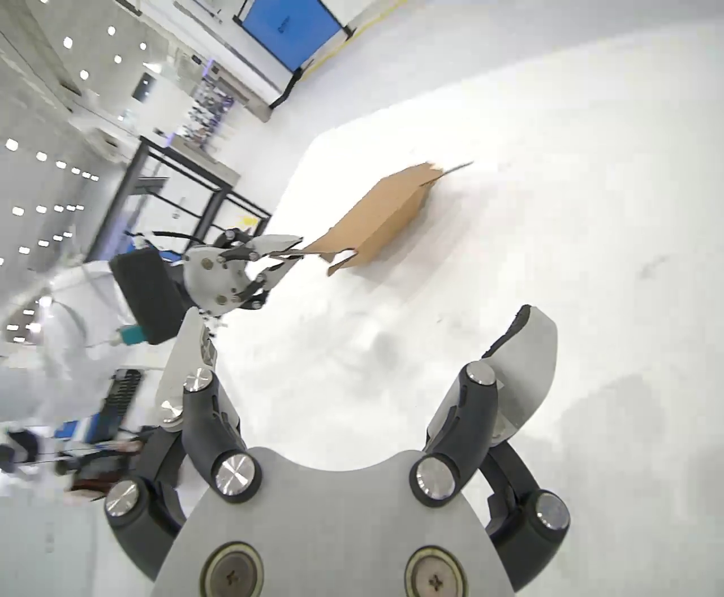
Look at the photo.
Please compute the straight-line distance between the surface at [507, 311] and the table at [567, 237]. I need it in metres. Leave out the unit.
0.07
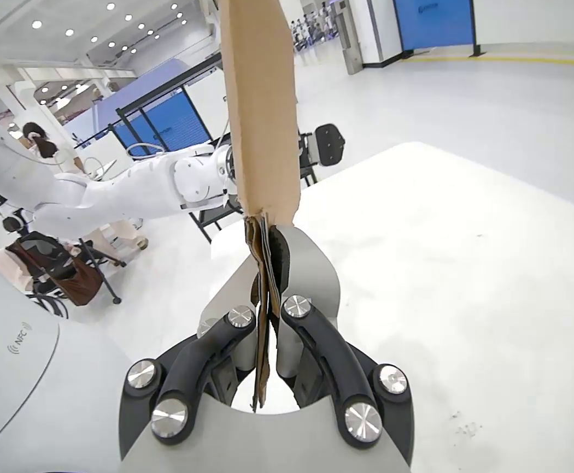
Please compute the straight-line distance between the surface at [336, 29] and the surface at [409, 75]. I need it in metres. Leave out the unit.
1.94
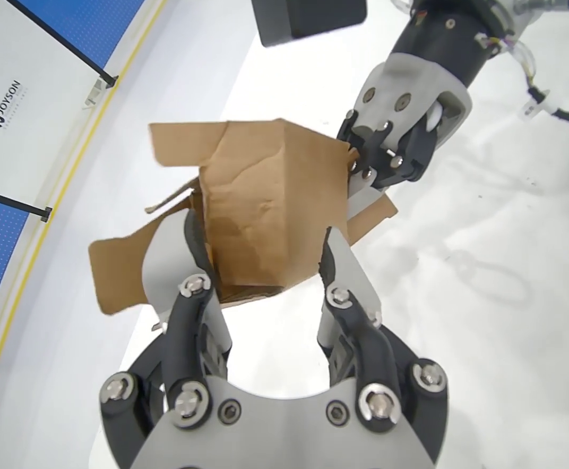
Please compute the straight-line distance between the brown carton at [266, 203] and the surface at [85, 375]. I need it in metres. Leave out the unit.
1.85
